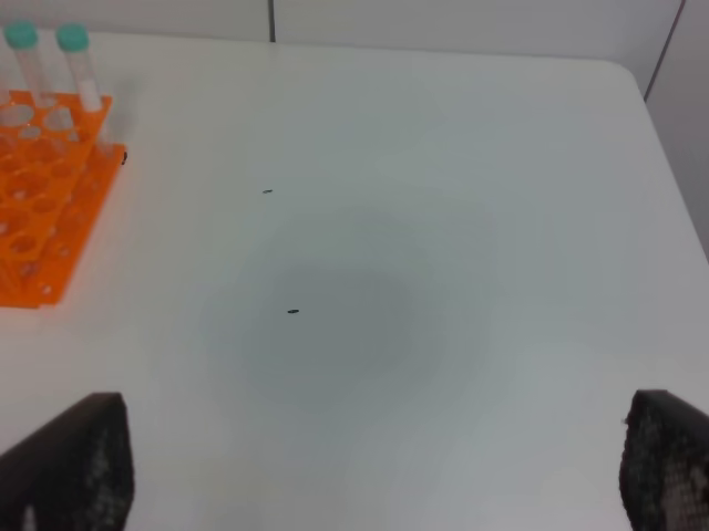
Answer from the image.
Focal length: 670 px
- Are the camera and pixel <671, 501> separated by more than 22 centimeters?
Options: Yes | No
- No
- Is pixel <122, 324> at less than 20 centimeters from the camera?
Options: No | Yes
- No
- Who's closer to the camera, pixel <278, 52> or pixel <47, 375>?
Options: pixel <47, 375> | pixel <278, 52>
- pixel <47, 375>
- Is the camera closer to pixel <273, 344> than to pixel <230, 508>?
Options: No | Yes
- No
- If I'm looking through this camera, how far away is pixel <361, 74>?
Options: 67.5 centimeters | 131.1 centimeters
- 67.5 centimeters
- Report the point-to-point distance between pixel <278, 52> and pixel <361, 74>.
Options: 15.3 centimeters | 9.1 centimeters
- 9.1 centimeters
